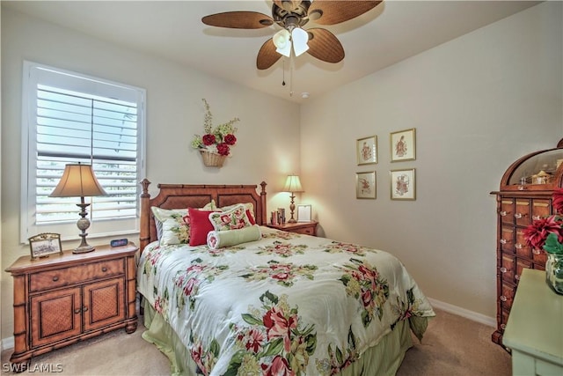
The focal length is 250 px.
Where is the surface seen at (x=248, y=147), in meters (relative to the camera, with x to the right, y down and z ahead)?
(-0.47, -0.58, 3.57)

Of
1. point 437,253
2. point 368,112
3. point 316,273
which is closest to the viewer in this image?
point 316,273

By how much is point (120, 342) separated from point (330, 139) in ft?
10.9

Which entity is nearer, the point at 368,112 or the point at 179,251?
the point at 179,251

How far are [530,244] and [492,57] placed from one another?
6.78ft

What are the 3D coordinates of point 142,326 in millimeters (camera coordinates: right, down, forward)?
(-1268, 1264, 2273)

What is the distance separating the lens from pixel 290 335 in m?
1.09

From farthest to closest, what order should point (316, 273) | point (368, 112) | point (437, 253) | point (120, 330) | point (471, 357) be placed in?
point (368, 112) → point (437, 253) → point (120, 330) → point (471, 357) → point (316, 273)

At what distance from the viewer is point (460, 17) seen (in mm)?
2160

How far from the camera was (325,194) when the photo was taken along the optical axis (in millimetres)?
3803

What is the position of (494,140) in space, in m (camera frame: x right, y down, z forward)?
(1.94, -0.43, 2.26)

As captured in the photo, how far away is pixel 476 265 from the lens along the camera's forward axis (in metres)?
2.38

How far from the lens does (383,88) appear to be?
3.05 meters

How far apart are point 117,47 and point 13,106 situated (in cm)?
106

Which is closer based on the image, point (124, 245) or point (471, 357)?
point (471, 357)

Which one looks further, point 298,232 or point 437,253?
point 298,232

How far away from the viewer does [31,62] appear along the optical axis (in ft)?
6.88

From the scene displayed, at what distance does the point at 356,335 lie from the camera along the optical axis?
4.52 feet

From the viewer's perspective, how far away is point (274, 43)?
169 centimetres

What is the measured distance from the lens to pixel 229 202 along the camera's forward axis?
10.7ft

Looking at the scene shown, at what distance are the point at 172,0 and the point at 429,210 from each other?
3.08 meters

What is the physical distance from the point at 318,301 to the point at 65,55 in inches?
117

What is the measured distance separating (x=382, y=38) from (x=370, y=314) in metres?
2.47
